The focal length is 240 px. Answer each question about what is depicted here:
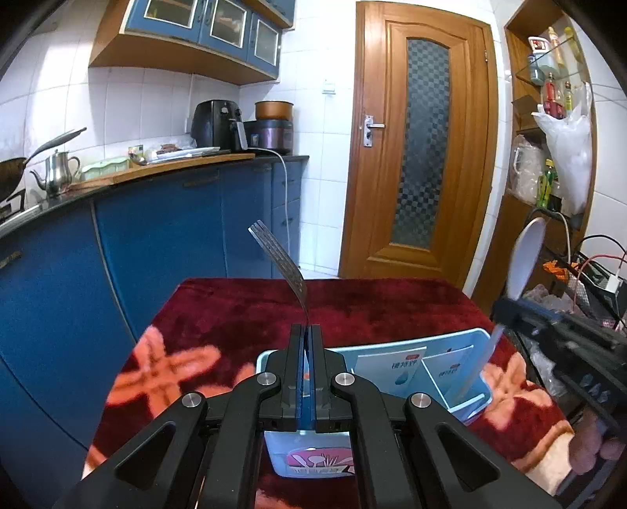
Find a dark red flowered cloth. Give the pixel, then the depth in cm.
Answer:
[234, 313], 34.8 cm

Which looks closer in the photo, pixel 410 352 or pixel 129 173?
pixel 410 352

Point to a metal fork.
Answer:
(281, 263)

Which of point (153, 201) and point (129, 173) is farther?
point (153, 201)

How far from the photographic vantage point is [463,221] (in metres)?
1.19

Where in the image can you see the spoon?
(523, 262)

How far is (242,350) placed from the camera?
0.933 ft

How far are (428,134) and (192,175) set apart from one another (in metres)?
1.17

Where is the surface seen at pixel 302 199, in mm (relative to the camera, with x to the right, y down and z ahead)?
(-36, -446, 1522)

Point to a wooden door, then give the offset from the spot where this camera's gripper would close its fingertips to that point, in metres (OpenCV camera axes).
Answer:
(419, 156), offset (0.607, -0.645, 0.992)

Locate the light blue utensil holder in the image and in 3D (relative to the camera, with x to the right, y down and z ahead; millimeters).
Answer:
(450, 364), at (131, 89, 183)

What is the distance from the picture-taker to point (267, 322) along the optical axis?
335mm

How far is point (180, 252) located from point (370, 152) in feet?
3.46

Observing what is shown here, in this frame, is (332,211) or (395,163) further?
(332,211)

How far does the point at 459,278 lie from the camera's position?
1334mm

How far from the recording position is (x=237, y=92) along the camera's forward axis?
4.193 feet

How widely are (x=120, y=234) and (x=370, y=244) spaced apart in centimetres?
126.8

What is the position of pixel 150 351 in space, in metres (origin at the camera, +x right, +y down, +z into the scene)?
(-0.207, 0.109, 0.255)

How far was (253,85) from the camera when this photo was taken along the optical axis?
1254mm

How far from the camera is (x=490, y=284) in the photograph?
1.04m

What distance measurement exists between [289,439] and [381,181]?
132.6 cm

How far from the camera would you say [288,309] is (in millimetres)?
366
